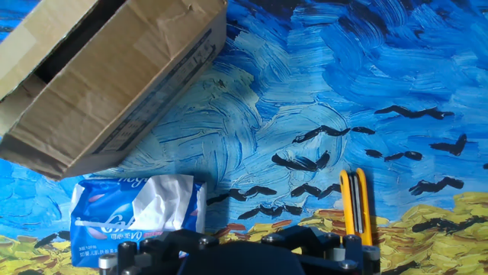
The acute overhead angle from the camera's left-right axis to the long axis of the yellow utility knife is 84°.
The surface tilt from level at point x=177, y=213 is 19°.
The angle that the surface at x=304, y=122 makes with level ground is 0°.
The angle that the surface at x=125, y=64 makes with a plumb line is 52°.
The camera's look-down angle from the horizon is 89°.
